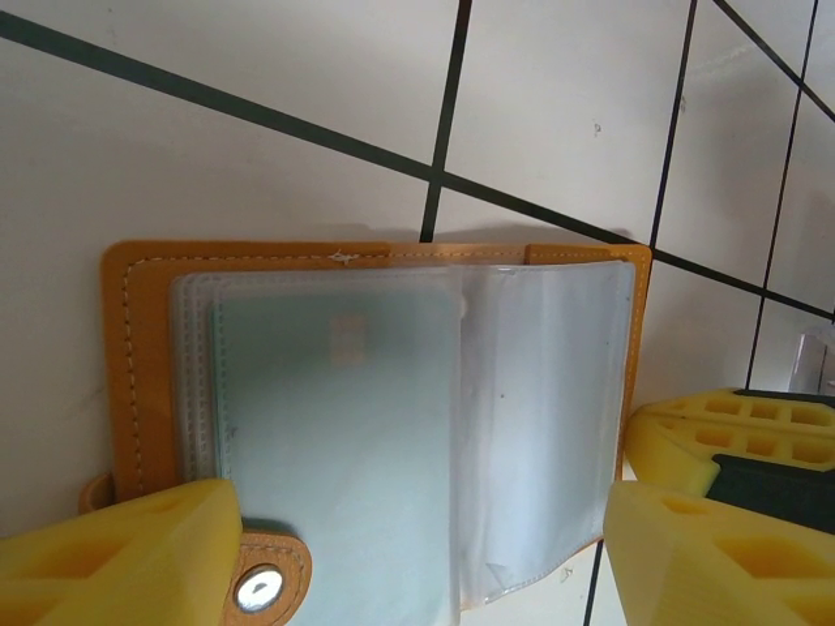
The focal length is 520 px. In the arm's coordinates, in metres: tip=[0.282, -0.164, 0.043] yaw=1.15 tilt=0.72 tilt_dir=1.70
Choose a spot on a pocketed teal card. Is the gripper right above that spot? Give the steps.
Pocketed teal card: at (339, 444)
Going straight down, the gripper lands at: (351, 459)
Offset right in the image ≈ -0.003 m
Offset up in the image ≈ 0.004 m
Image right, in the arm's axes = (cos(yaw), sin(yaw)) = (cos(1.15), sin(1.15)) = (0.408, 0.913)
Image up, in the arm's axes = (-sin(yaw), cos(yaw)) = (-0.913, 0.408)
Move = offset right * image right + offset up * image up = -0.003 * (0.408, 0.913) + 0.004 * (-0.913, 0.408) = (-0.005, -0.001) m
Goal = tip + move = (0.282, -0.164) + (-0.005, -0.001) = (0.277, -0.165) m
Length of the move = sqrt((-0.005)^2 + (-0.001)^2) = 0.005 m
Lined up (within 0.02 m)? 0.005 < 0.02, so yes
